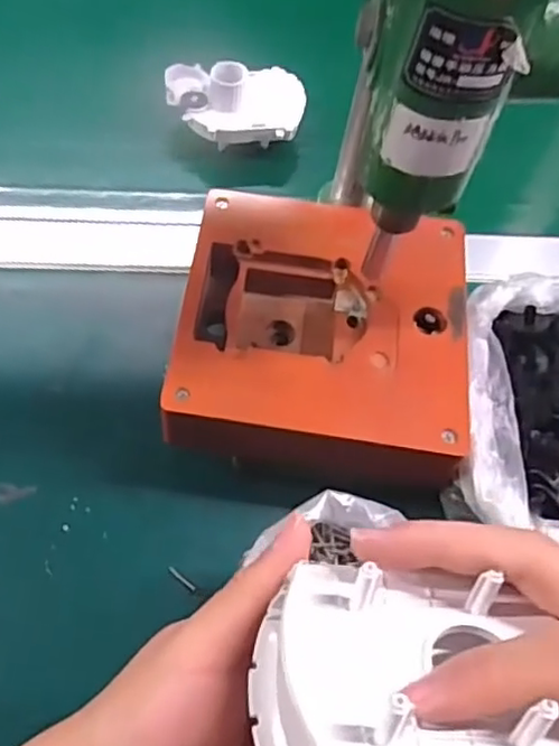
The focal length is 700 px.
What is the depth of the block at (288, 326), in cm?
40.0
